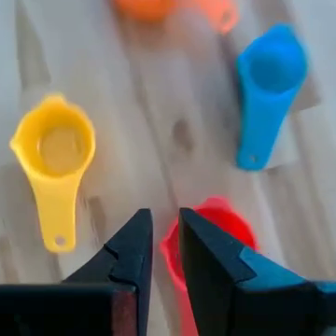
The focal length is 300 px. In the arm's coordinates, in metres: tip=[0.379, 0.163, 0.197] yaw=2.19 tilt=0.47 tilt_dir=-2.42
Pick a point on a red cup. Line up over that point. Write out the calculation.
Red cup: at (234, 223)
Where the gripper would land: (160, 208)
Error right in the image ≈ 0.064 m
Error up in the image ≈ -0.012 m
Image right, in the arm's axes = (cos(yaw), sin(yaw)) = (cos(2.19), sin(2.19)) = (-0.580, 0.814)
Image up, in the arm's axes = (-sin(yaw), cos(yaw)) = (-0.814, -0.580)
Move = error right · image right + error up · image up = 0.064 · (-0.580, 0.814) + (-0.012) · (-0.814, -0.580) = (-0.027, 0.059) m
Target = tip + move = (0.379, 0.163) + (-0.027, 0.059) = (0.352, 0.222) m
Distance to move = √((-0.027)² + 0.059²) = 0.065 m
Lined up already (within 0.02 m)? 0.065 ≥ 0.02, so no
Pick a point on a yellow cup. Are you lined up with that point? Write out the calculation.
Yellow cup: at (54, 148)
Where the gripper would land: (160, 208)
Error right in the image ≈ -0.105 m
Error up in the image ≈ 0.059 m
Image right, in the arm's axes = (cos(yaw), sin(yaw)) = (cos(2.19), sin(2.19)) = (-0.580, 0.814)
Image up, in the arm's axes = (-sin(yaw), cos(yaw)) = (-0.814, -0.580)
Move = error right · image right + error up · image up = -0.105 · (-0.580, 0.814) + 0.059 · (-0.814, -0.580) = (0.013, -0.120) m
Target = tip + move = (0.379, 0.163) + (0.013, -0.120) = (0.392, 0.043) m
Distance to move = √(0.013² + (-0.120)²) = 0.121 m
Lined up (within 0.02 m)? 0.121 ≥ 0.02, so no
